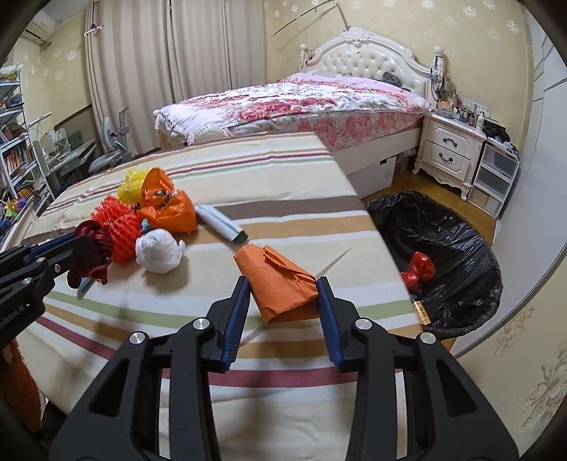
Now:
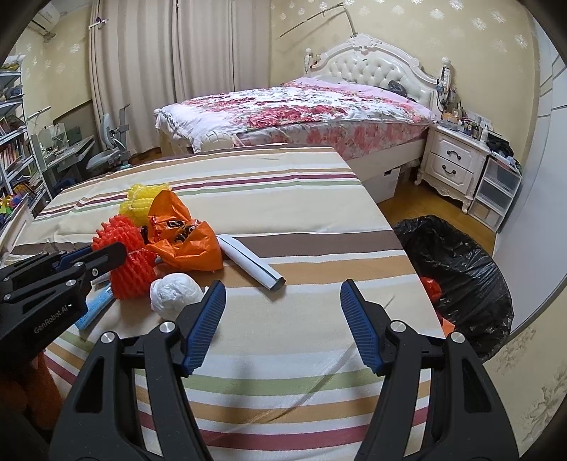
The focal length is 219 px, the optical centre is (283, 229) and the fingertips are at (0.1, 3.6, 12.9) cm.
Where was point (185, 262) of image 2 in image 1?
[164, 222]
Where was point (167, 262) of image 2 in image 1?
[151, 224]
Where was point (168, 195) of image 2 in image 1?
[158, 172]
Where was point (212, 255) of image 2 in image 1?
[187, 217]
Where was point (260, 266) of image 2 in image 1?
[228, 225]
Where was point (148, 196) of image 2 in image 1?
[142, 177]
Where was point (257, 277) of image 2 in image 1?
[224, 234]
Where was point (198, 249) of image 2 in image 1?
[174, 212]
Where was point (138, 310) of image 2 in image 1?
[128, 268]
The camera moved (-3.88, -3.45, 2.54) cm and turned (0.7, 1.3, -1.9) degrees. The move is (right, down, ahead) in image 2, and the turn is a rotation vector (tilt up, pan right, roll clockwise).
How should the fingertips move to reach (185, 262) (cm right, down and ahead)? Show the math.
In image 1: (164, 222)
Lens distortion: too large to triangulate
Estimated depth ≈ 16.2 cm
Right of the camera ≈ -7.9 cm
Down from the camera ≈ 2.7 cm
Offset = (right, down, depth) - fingertips = (-7.9, 2.7, 16.2) - (0.1, 3.6, 12.9) = (-8.0, -0.9, 3.3) cm
Between the fingers? no
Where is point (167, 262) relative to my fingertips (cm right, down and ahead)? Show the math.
In image 1: (151, 224)
Lens distortion: too large to triangulate
Estimated depth ≈ 16.2 cm
Right of the camera ≈ -9.6 cm
Down from the camera ≈ 2.8 cm
Offset = (right, down, depth) - fingertips = (-9.6, 2.8, 16.2) - (0.1, 3.6, 12.9) = (-9.7, -0.8, 3.3) cm
Between the fingers? no
